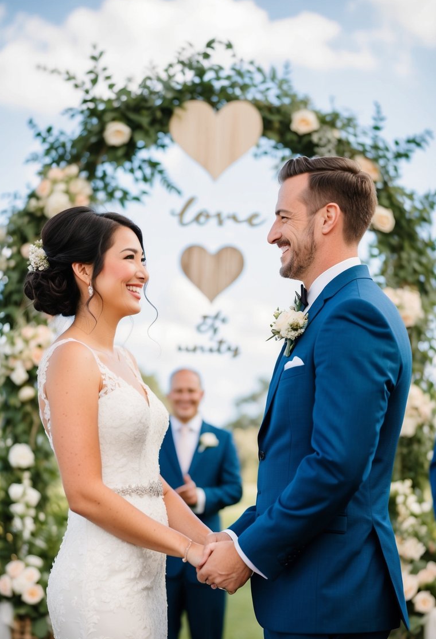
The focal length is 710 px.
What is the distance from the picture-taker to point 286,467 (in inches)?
86.4

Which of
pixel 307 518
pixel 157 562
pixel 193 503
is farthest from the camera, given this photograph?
pixel 193 503

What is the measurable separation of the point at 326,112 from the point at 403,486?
2.63 m

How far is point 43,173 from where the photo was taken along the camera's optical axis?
198 inches

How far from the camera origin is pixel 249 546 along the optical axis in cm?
214

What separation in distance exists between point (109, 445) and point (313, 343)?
2.60ft

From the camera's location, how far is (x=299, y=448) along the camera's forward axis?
217 cm

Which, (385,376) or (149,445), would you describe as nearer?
(385,376)

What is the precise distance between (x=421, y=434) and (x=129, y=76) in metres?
3.20

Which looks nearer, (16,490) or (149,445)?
(149,445)

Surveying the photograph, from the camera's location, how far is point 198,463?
4.76 meters

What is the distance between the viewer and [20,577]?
4.55 meters

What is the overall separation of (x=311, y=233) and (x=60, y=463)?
1122 millimetres

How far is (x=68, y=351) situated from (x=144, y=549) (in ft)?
2.42

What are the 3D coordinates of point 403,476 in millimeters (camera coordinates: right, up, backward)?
(1292, -1096, -4978)

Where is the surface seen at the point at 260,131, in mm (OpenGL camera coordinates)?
(292, 1301, -4931)

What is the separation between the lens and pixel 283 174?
100.0 inches

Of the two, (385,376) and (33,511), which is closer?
(385,376)

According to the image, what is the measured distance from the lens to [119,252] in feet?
8.65

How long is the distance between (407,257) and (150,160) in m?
1.93

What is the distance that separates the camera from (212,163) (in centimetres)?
493

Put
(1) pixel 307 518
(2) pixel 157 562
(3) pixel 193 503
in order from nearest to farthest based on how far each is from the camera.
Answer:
(1) pixel 307 518 < (2) pixel 157 562 < (3) pixel 193 503

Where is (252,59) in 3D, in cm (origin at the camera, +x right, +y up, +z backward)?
(24, 181, -496)
